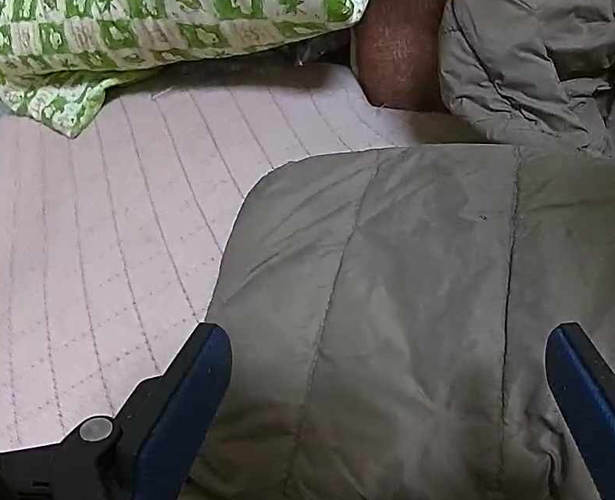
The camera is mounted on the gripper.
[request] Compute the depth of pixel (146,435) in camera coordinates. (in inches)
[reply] 3.2 inches
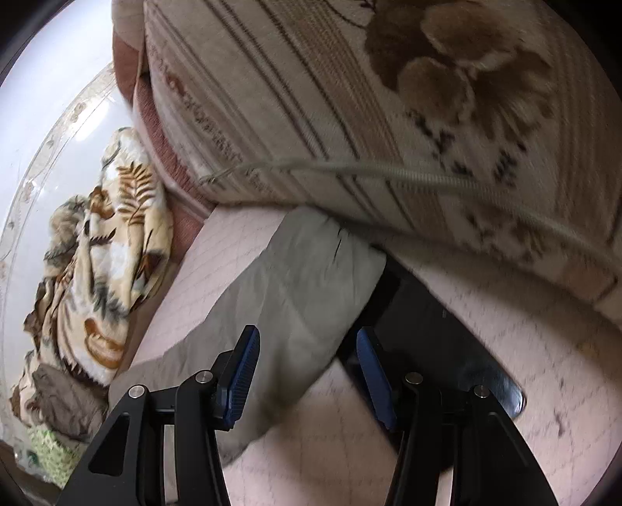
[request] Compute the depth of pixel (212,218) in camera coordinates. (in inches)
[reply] 18.6 inches
